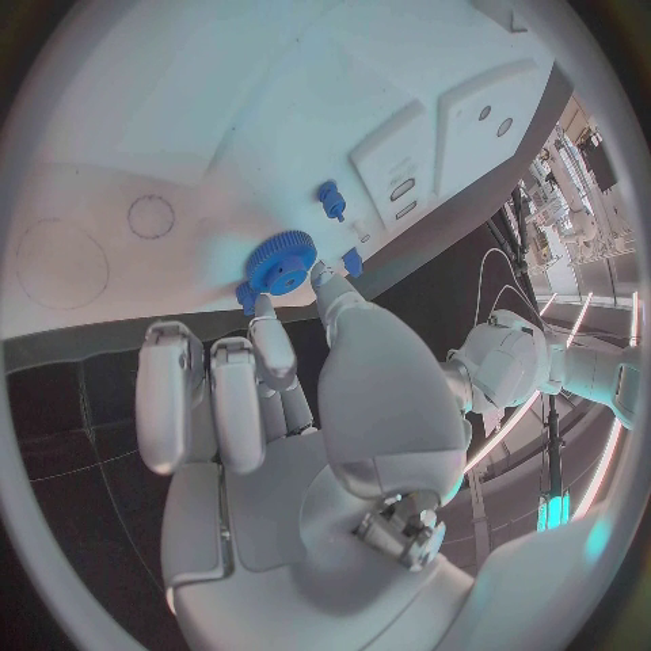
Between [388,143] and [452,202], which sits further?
[452,202]

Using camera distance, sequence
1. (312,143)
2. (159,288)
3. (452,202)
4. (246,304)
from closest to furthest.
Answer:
1. (312,143)
2. (159,288)
3. (246,304)
4. (452,202)

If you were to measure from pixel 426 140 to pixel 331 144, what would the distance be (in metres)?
0.072

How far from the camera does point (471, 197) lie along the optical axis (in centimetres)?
21.0

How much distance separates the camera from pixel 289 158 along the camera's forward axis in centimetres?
7.7

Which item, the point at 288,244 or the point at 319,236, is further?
the point at 319,236

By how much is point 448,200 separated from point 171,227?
296mm

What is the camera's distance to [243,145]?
60 mm

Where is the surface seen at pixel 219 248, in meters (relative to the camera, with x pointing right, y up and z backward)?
(-0.066, 0.041, -0.106)

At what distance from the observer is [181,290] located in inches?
4.54

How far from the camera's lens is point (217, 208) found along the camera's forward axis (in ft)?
0.263

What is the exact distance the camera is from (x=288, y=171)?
0.274 feet

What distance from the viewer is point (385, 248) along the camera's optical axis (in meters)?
0.259

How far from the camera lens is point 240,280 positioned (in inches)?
5.91

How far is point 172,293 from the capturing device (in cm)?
11.2

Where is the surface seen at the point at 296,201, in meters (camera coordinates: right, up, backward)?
(-0.015, 0.064, -0.106)

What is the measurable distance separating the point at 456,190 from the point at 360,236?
15.7cm

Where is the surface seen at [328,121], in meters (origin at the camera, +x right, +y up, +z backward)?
(0.004, 0.078, -0.066)

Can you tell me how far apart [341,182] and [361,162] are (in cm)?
2.1

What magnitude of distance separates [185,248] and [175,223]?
0.064ft

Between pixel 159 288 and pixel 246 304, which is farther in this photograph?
pixel 246 304

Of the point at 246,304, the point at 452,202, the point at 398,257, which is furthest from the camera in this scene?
the point at 398,257

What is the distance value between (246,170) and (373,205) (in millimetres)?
115
